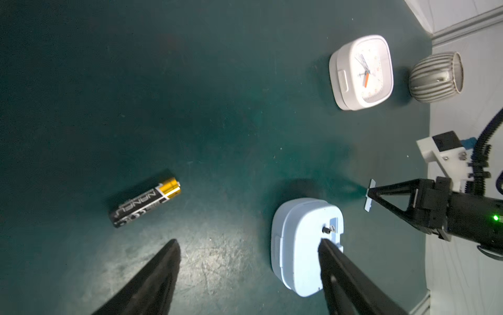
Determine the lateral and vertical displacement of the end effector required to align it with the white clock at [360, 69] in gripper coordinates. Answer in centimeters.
15 centimeters right / 7 centimeters up
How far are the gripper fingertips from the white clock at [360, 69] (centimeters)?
Approximately 26 centimeters
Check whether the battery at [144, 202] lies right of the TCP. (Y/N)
N
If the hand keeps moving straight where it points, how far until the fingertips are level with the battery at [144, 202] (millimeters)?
Approximately 39 millimeters
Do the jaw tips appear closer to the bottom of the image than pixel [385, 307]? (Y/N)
N
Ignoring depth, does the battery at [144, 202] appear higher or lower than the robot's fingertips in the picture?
Higher
